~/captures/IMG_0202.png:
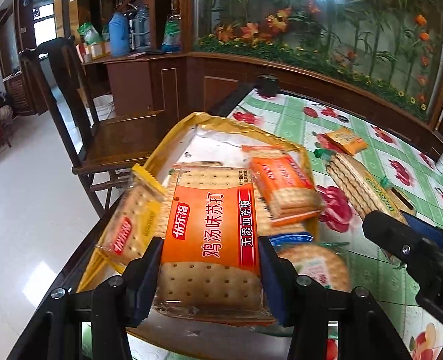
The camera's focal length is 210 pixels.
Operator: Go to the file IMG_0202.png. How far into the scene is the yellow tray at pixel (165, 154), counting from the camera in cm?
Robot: 24.6 cm
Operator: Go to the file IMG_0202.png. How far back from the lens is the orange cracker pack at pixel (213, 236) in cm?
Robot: 11.2 cm
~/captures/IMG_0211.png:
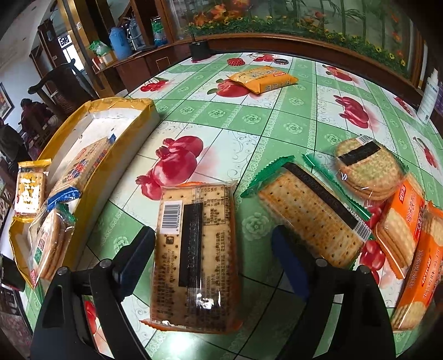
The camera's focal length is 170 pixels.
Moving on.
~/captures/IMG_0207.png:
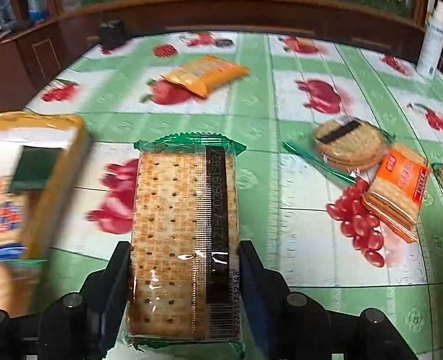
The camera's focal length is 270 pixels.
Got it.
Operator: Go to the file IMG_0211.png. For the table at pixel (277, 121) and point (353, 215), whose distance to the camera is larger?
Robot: The table at pixel (277, 121)
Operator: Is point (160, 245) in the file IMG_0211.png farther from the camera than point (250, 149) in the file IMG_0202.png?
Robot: No
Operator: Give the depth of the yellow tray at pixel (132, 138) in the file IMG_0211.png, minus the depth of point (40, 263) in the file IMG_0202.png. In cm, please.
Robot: -59.8 cm
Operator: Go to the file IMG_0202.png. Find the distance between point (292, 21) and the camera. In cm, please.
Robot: 88.9 cm
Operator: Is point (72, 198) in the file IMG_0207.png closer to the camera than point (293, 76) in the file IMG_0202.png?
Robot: Yes
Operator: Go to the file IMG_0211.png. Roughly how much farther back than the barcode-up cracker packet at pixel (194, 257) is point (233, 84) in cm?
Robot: 16.3 cm
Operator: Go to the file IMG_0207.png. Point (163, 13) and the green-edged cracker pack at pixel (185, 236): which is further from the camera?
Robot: Point (163, 13)
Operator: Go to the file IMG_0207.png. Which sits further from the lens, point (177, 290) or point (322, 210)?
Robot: Point (322, 210)
